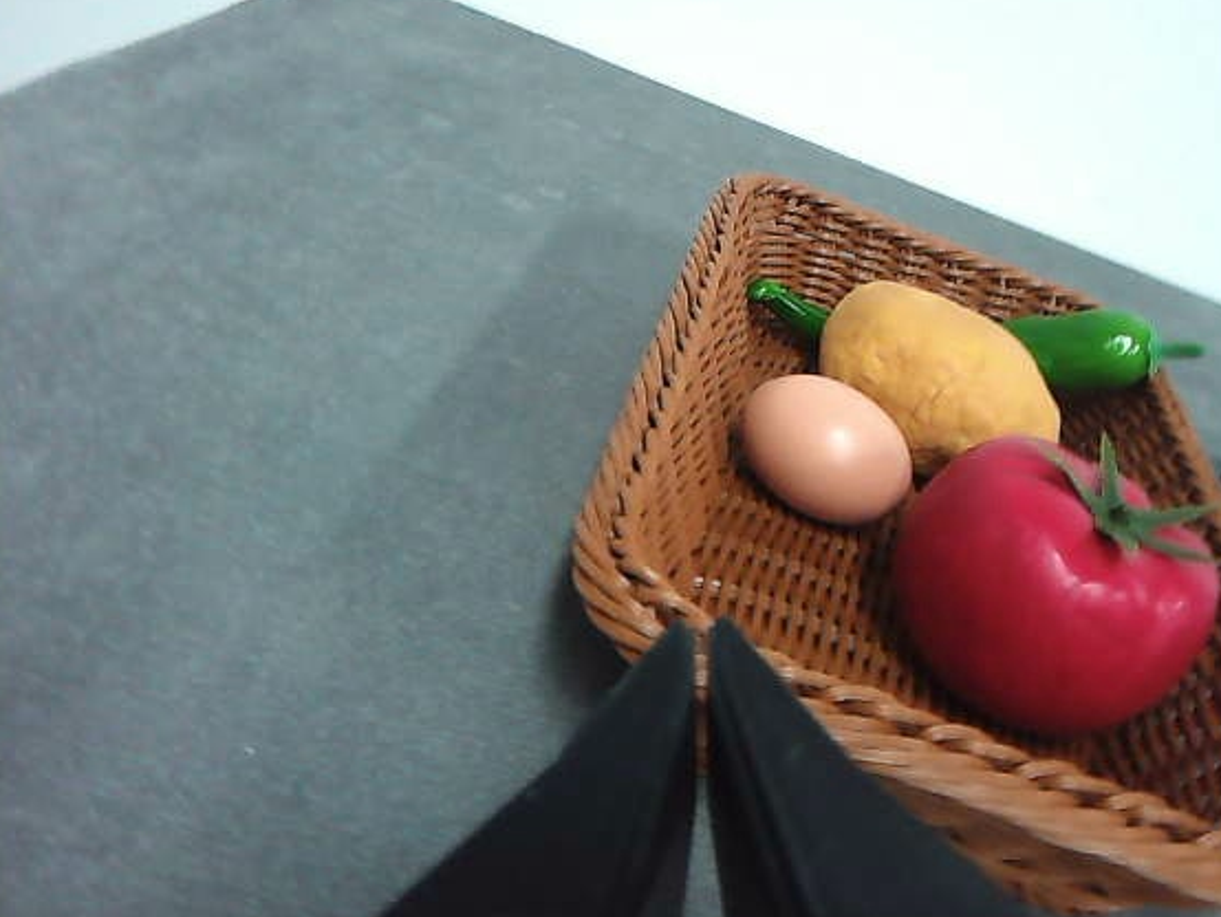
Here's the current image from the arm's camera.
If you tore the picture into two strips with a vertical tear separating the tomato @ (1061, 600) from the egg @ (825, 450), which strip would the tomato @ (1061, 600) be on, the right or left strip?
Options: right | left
right
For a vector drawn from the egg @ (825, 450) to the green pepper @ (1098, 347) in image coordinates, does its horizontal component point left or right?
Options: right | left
right
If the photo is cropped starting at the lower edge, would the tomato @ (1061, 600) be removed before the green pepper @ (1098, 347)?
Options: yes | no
yes
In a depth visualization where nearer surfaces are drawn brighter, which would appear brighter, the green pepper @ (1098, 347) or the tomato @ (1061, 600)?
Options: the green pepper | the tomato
the tomato
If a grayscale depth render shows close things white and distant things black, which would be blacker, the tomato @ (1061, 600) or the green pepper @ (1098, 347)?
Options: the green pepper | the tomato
the green pepper
